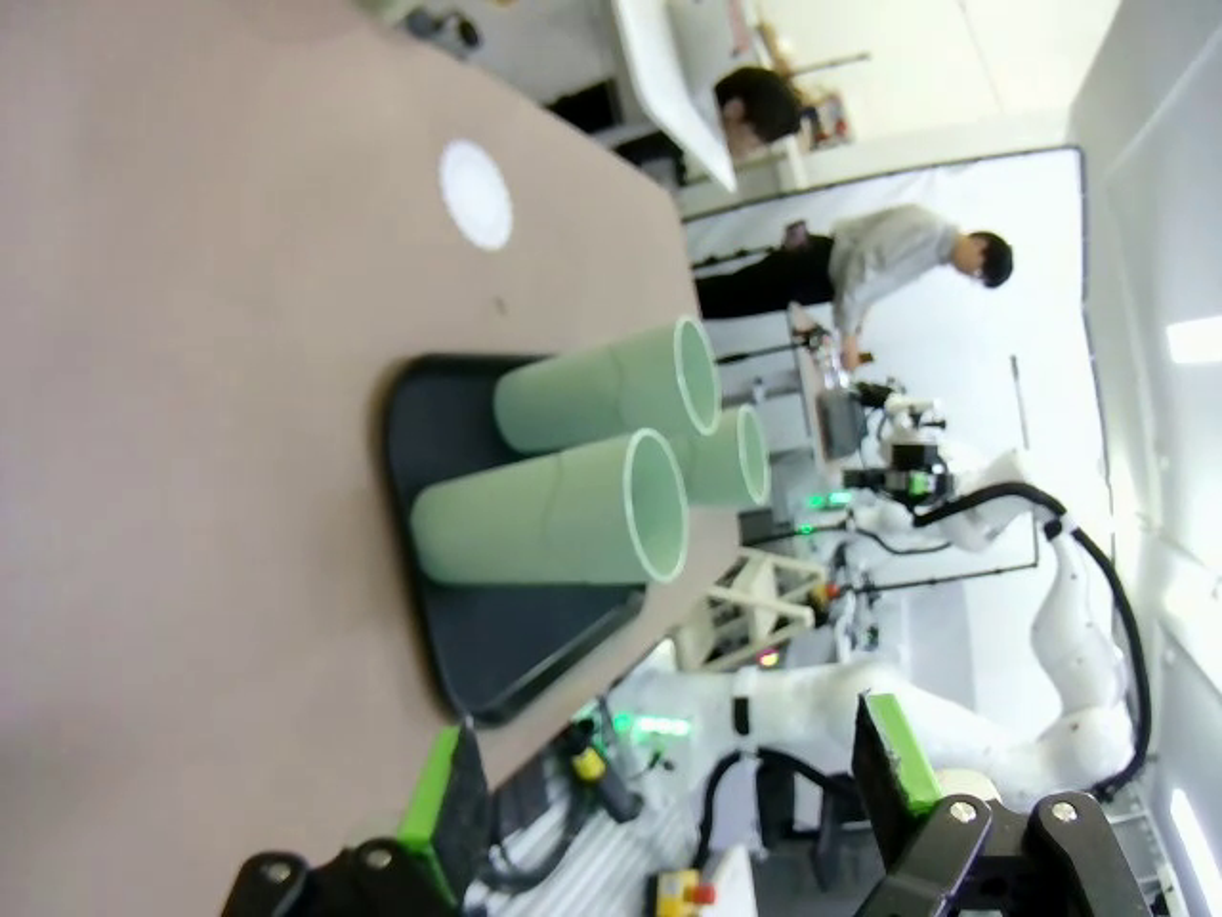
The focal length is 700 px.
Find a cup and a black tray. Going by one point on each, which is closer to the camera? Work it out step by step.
Cup: at (587, 514), depth ~ 36.4 cm
Black tray: at (503, 640), depth ~ 50.4 cm
Depths: 36.4 < 50.4
Closer to the camera: cup
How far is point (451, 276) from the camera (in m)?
0.510
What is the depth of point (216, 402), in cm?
31.4
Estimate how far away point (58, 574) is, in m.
0.223
